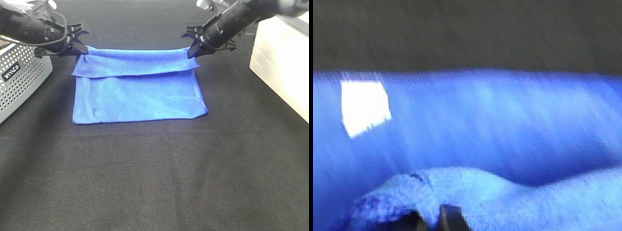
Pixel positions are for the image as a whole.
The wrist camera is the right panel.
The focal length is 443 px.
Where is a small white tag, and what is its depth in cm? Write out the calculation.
Location: (364, 106)
Edges: (365, 80), (367, 131)
Size in pixels = √((367 − 365)² + (131 − 80)²) = 51 px
Real size ≈ 3.0 cm
Distance from the camera = focal length × real size ÷ size in pixels = 443 × 3.0 ÷ 51 = 26.1 cm
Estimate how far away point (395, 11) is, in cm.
29.3
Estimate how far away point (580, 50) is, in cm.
37.1
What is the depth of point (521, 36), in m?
0.35
